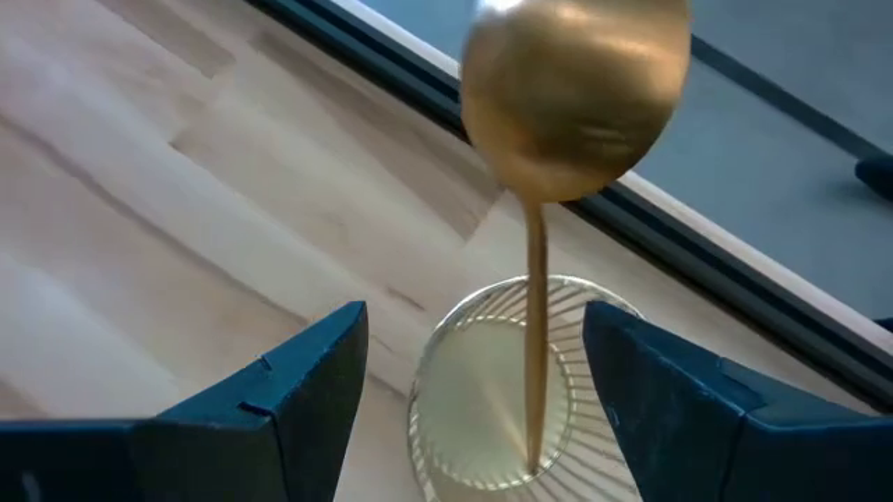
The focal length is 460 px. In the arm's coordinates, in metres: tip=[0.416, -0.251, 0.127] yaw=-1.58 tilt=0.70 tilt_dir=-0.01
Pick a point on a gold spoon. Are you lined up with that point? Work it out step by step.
Gold spoon: at (575, 98)
Spot straight below the gripper: (466, 372)
Gap right in the picture ≈ 0.017 m
Gap up in the picture ≈ 0.043 m
Picture right, in the arm's axes = (cos(yaw), sin(yaw)) = (cos(-1.58), sin(-1.58)) = (-0.009, -1.000)
Picture up, in the arm's axes = (-sin(yaw), cos(yaw)) = (1.000, -0.009)
Move = gap right · picture right + gap up · picture up = 0.017 · (-0.009, -1.000) + 0.043 · (1.000, -0.009) = (0.043, -0.017) m
New position = tip + move = (0.416, -0.251) + (0.043, -0.017) = (0.459, -0.268) m
Distance to move = √(0.043² + (-0.017)²) = 0.046 m
Lined up (within 0.02 m)? 0.046 ≥ 0.02, so no
